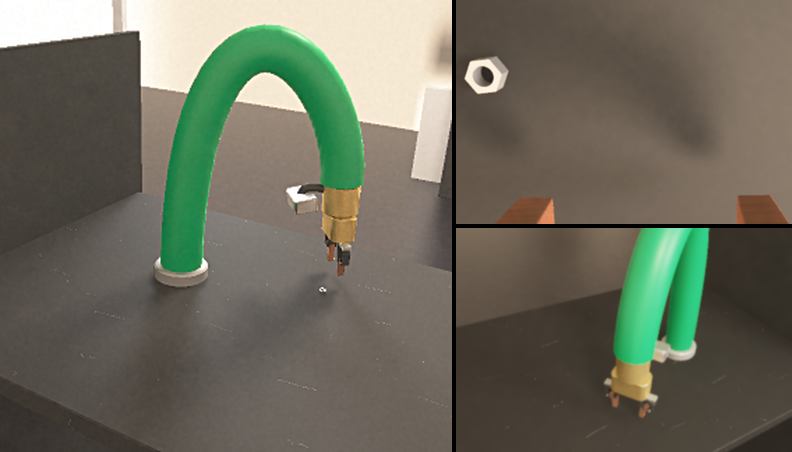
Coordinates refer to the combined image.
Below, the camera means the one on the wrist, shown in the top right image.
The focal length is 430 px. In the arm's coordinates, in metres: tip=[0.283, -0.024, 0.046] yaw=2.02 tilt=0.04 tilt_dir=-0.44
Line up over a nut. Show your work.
Nut: pixel (478, 79)
Where the gripper would land: (652, 175)
Gap right in the picture ≈ -0.051 m
Gap up in the picture ≈ 0.032 m
Picture right, in the arm's axes = (cos(yaw), sin(yaw)) = (cos(2.02), sin(2.02)) = (-0.434, 0.901)
Picture up, in the arm's axes = (-sin(yaw), cos(yaw)) = (-0.901, -0.434)
Move = gap right · picture right + gap up · picture up = -0.051 · (-0.434, 0.901) + 0.032 · (-0.901, -0.434) = (-0.007, -0.060) m
New position = tip + move = (0.283, -0.024) + (-0.007, -0.060) = (0.276, -0.084) m
Length of the move = √((-0.007)² + (-0.060)²) = 0.060 m
Already lined up (within 0.02 m)? 0.060 ≥ 0.02, so no
